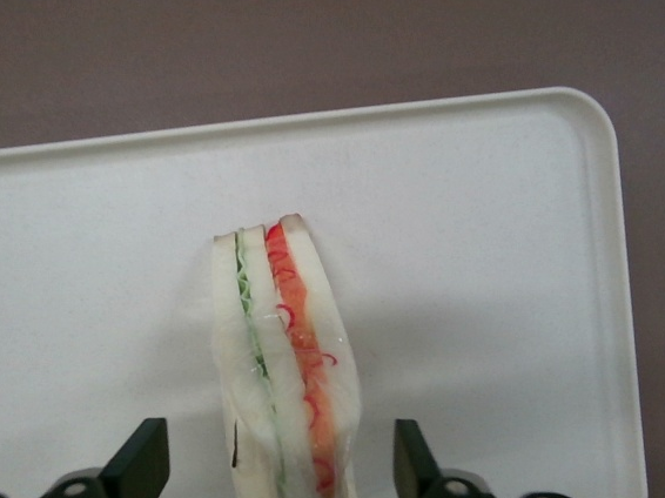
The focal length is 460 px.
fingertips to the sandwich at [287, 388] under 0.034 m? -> Yes
